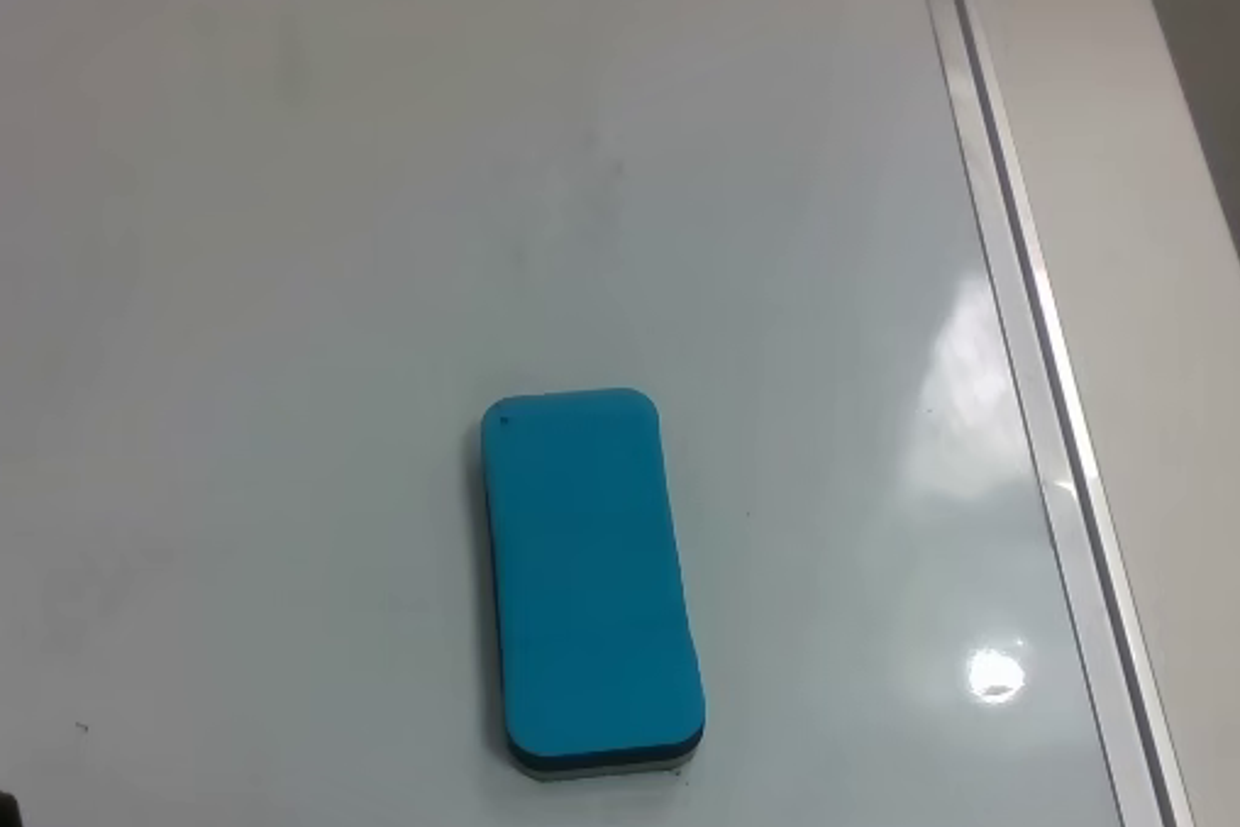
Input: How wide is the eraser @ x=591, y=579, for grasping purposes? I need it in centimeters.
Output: 5.5 cm
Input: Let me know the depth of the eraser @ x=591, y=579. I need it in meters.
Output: 0.429 m
